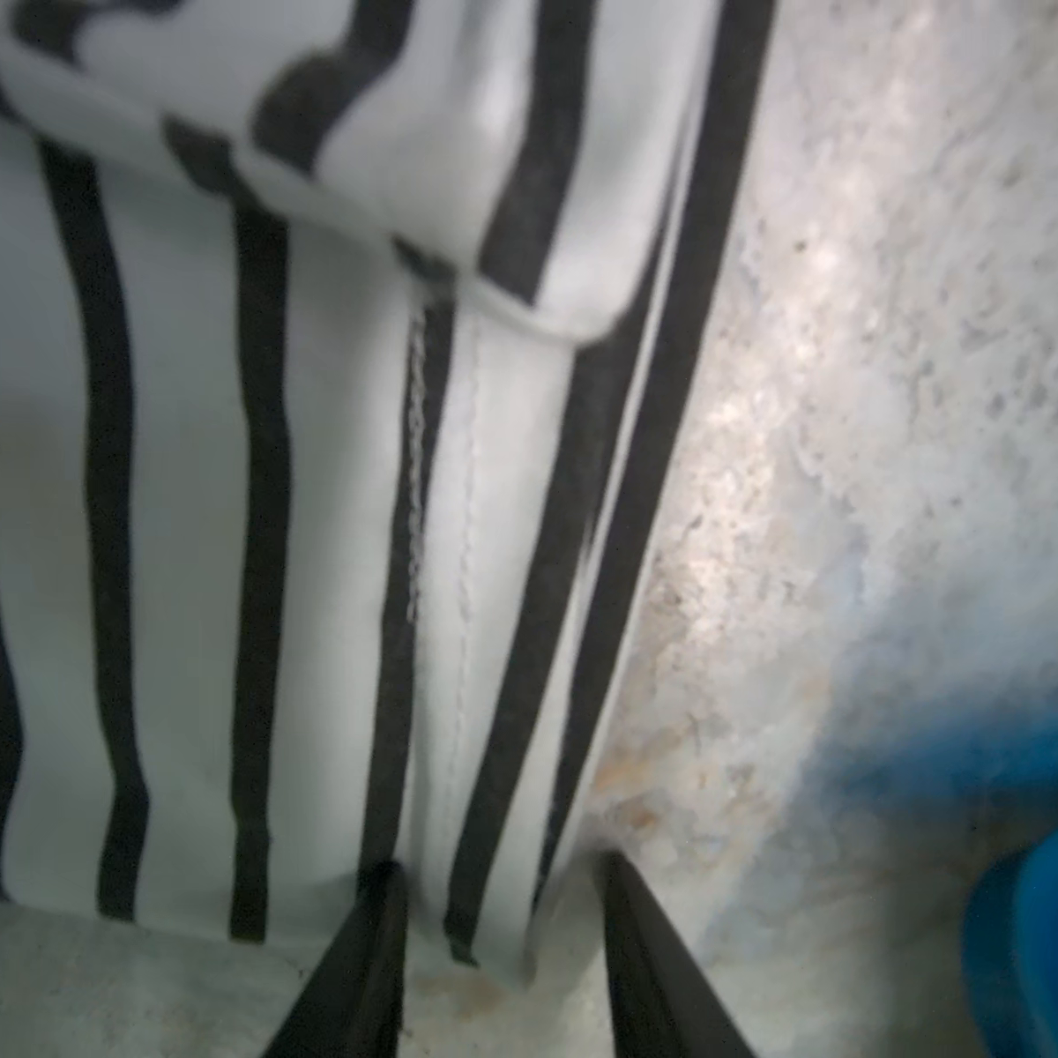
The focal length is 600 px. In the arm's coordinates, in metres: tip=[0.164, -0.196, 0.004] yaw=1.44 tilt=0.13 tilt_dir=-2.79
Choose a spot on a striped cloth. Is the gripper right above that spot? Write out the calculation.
Striped cloth: pixel (189, 321)
Where the gripper would land: (494, 886)
Gap right in the picture ≈ -0.033 m
Gap up in the picture ≈ 0.079 m
Picture right, in the arm's axes = (cos(yaw), sin(yaw)) = (cos(1.44), sin(1.44)) = (0.130, 0.991)
Picture up, in the arm's axes = (-sin(yaw), cos(yaw)) = (-0.991, 0.130)
Move = gap right * picture right + gap up * picture up = -0.033 * (0.130, 0.991) + 0.079 * (-0.991, 0.130) = (-0.083, -0.022) m
New position = tip + move = (0.164, -0.196) + (-0.083, -0.022) = (0.081, -0.218) m
Distance to move = sqrt((-0.083)^2 + (-0.022)^2) = 0.086 m
Lined up (within 0.02 m)? 0.086 >= 0.02, so no
